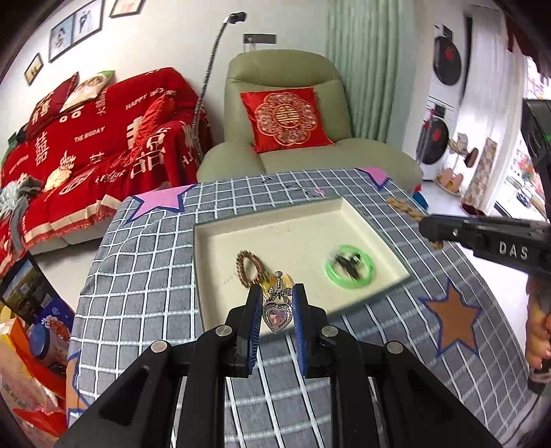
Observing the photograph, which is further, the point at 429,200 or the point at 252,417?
the point at 429,200

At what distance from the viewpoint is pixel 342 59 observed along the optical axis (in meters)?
1.035

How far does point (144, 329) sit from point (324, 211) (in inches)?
14.37

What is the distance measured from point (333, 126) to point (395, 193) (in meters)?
0.791

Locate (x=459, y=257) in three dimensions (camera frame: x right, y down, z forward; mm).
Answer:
(370, 44, 315)

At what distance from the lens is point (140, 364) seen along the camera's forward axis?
0.162 ft

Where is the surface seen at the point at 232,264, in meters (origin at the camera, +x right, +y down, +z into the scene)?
(-0.067, 0.041, 0.308)

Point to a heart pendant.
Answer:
(276,314)

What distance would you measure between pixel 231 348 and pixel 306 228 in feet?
1.018

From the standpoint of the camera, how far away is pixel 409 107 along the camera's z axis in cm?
82.0

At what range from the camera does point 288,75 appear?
38.00 inches

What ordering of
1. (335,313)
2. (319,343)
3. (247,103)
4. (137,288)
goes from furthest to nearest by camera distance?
(247,103) → (137,288) → (335,313) → (319,343)

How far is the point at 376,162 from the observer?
0.824 meters

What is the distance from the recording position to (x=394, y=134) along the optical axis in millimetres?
951

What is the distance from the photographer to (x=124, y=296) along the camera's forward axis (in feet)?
0.829

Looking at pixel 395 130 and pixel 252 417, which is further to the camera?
pixel 395 130

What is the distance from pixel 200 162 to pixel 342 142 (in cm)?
77.0

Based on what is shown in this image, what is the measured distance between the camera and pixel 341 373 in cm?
5.2
